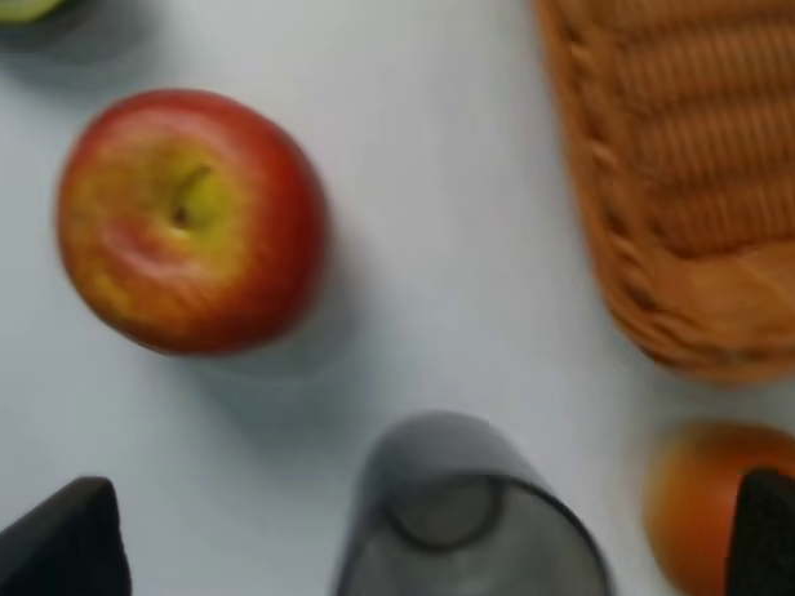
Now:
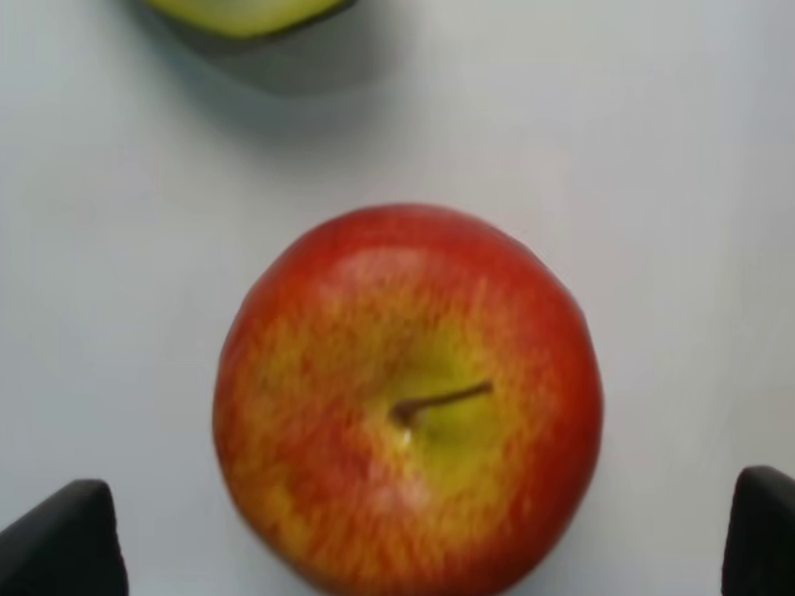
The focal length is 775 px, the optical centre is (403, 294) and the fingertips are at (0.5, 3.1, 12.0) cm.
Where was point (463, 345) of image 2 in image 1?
[196, 157]
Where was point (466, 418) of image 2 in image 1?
[212, 203]
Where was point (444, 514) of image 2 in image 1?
[214, 266]
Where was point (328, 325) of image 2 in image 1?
[107, 165]
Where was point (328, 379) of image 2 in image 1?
[116, 200]
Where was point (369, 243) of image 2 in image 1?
[125, 112]
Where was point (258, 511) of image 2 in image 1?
[93, 294]
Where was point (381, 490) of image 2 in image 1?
[171, 263]
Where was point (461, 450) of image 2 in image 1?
[215, 225]
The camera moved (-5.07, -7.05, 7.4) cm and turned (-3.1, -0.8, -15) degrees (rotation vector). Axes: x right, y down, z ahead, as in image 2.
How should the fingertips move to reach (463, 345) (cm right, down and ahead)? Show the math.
Same point in image 1: (196, 157)
Lens distortion: small
With the camera's turn undone = (196, 157) rotated by (3.1, 0.8, 15) degrees = (253, 66)
Parallax in y = 66 - 345 = -279 px
Pixels from centre = 66 - 294 = -228 px
Depth = (focal length × move down - pixels from centre × move ahead) / parallax = (775 × (-7.05) - (-228) × 7.4) / (-279) = (-5463.75 - (-1687.2)) / (-279) = -3776.55 / (-279) = 13.5 cm
Right of the camera = (x - centre x) × depth / focal length = (463 - 403) × 13.5 / 775 = 1.0 cm
Down from the camera = (y - centre y) × depth / focal length = (345 - 294) × 13.5 / 775 = 0.9 cm
From the fingertips = (right, down, depth) - fingertips = (1.0, 0.9, 13.5) - (0.5, 3.1, 12.0) = (0.5, -2.2, 1.5) cm
Would the fingertips close on that exact spot? no
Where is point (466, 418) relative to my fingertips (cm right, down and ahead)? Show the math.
Same point in image 1: (212, 203)
Lens distortion: small
With the camera's turn undone = (212, 203) rotated by (3.1, 0.8, 15) degrees = (257, 116)
Parallax in y = 116 - 418 = -302 px
Pixels from centre = 116 - 294 = -178 px
Depth = (focal length × move down - pixels from centre × move ahead) / parallax = (775 × (-7.05) - (-178) × 7.4) / (-302) = (-5463.75 - (-1317.2)) / (-302) = -4146.55 / (-302) = 13.7 cm
Right of the camera = (x - centre x) × depth / focal length = (466 - 403) × 13.7 / 775 = 1.1 cm
Down from the camera = (y - centre y) × depth / focal length = (418 - 294) × 13.7 / 775 = 2.2 cm
From the fingertips = (right, down, depth) - fingertips = (1.1, 2.2, 13.7) - (0.5, 3.1, 12.0) = (0.6, -0.9, 1.7) cm
Would the fingertips close on that exact spot? no
